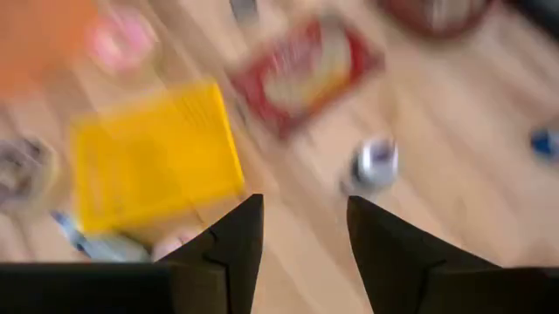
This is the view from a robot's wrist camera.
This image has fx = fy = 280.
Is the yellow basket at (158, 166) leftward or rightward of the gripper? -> left
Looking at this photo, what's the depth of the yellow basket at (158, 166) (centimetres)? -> 31.7cm
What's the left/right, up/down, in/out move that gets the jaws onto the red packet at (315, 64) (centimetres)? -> right 3.0cm / up 4.2cm / forward 24.8cm
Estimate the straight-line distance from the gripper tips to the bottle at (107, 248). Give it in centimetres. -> 24.0cm
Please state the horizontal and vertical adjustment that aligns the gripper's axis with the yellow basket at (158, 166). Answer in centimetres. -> left 14.7cm / down 6.5cm
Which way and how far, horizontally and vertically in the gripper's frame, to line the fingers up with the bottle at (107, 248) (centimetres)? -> left 17.2cm / down 11.6cm
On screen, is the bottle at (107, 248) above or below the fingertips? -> below
